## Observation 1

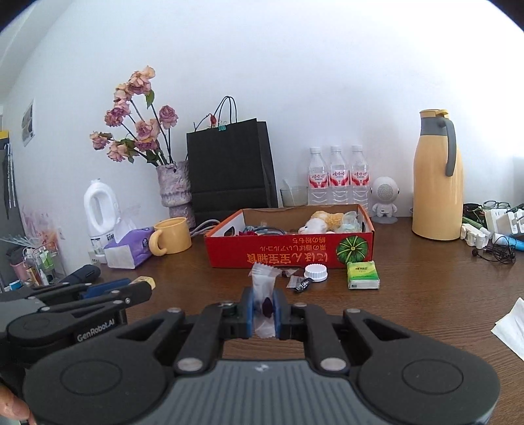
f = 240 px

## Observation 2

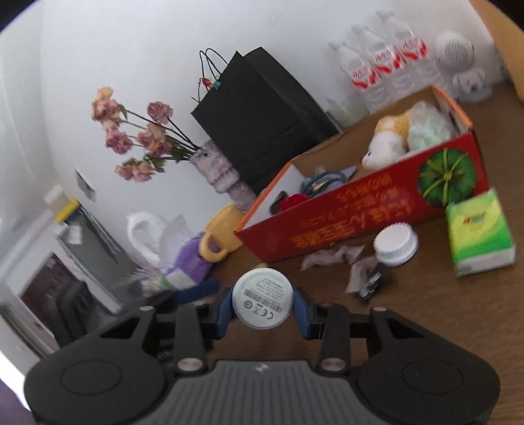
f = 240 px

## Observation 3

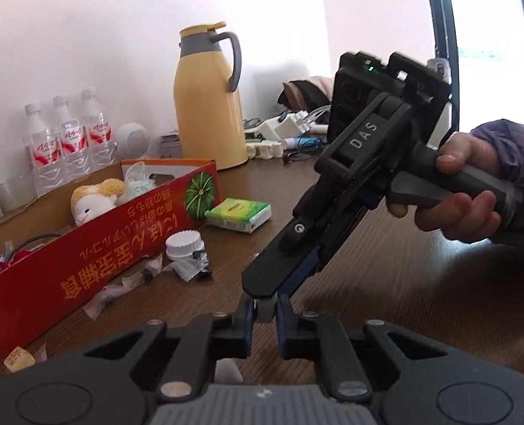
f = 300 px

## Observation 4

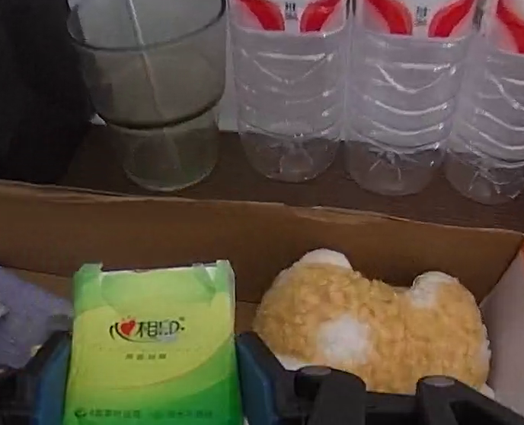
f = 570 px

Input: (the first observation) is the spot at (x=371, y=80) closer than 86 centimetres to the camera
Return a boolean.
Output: true
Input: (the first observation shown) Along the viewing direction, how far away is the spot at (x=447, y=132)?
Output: about 36.3 centimetres
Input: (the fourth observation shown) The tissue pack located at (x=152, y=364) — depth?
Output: about 13.4 centimetres
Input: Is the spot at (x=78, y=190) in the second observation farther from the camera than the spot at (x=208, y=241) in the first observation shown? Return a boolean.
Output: true
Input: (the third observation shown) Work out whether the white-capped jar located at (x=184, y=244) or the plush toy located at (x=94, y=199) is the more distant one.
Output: the plush toy
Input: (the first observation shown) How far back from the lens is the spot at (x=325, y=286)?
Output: about 38.9 centimetres
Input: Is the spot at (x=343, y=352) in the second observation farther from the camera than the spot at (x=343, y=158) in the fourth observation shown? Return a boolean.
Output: false
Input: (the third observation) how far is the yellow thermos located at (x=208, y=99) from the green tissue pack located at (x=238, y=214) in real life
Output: about 32.1 centimetres
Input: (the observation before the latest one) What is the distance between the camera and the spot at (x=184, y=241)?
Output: about 30.0 centimetres
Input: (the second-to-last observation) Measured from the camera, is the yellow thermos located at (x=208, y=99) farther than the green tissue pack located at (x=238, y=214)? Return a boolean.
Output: true
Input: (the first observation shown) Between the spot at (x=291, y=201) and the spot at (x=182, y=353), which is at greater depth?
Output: the spot at (x=291, y=201)
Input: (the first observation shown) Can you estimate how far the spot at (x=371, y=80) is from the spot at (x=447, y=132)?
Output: about 34.3 centimetres
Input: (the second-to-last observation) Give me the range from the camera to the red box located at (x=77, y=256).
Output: about 22.9 centimetres
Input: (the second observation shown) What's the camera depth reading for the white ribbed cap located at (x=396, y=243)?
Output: about 18.4 centimetres
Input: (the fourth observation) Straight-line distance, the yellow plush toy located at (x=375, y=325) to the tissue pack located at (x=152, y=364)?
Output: about 10.5 centimetres
